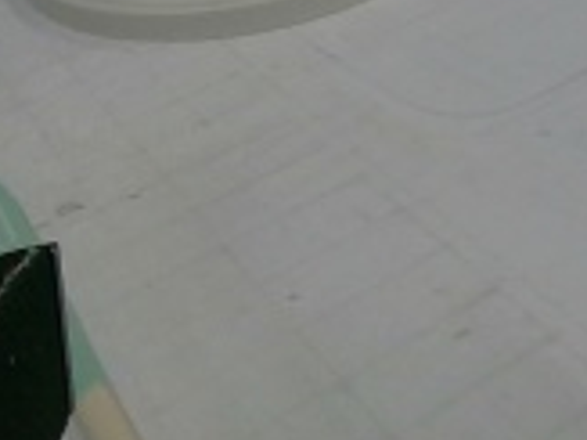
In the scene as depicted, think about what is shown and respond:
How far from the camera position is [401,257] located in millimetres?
210

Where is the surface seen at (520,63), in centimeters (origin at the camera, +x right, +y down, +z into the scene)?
(7.8, -5.4, 27.3)

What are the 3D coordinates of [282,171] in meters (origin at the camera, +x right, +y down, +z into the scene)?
(-0.003, -0.015, 0.244)

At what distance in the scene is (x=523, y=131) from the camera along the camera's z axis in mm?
245

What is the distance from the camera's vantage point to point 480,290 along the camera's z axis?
198 millimetres

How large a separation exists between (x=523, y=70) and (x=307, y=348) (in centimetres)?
13.6

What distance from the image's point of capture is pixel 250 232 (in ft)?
0.736

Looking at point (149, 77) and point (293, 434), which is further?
point (149, 77)

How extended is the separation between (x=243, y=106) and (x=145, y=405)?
12.4 centimetres

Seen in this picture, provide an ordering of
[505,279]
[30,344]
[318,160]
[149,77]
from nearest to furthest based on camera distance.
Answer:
[30,344], [505,279], [318,160], [149,77]

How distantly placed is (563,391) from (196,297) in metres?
0.094

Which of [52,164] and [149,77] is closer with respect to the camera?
[52,164]

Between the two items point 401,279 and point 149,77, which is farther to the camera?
point 149,77

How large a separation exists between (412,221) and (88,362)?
0.312 feet

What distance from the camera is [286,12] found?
0.308m

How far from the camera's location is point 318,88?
0.276 metres

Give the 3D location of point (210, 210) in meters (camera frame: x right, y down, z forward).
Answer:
(-0.025, -0.002, 0.234)

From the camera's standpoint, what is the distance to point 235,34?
12.20 inches

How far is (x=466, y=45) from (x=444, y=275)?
0.115 meters

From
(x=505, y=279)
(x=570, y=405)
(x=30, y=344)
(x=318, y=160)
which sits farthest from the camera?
(x=318, y=160)

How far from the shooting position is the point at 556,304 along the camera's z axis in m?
0.192

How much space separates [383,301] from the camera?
7.84 inches

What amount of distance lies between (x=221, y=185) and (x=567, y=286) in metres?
0.105
